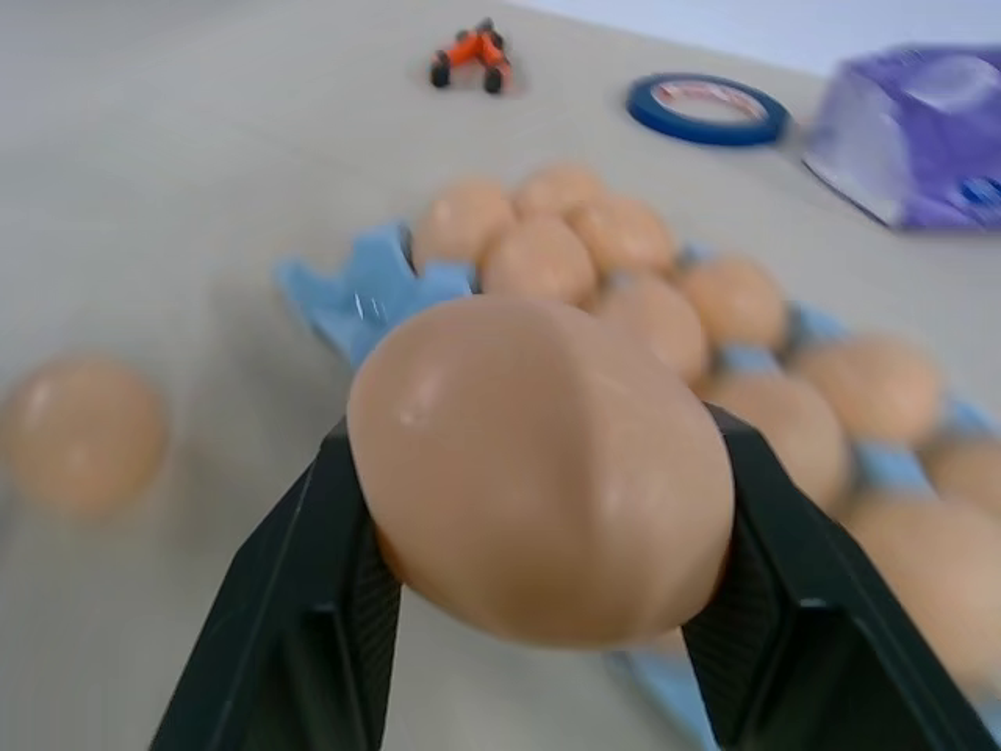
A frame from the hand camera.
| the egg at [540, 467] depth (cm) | 6.4 |
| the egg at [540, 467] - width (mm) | 43 |
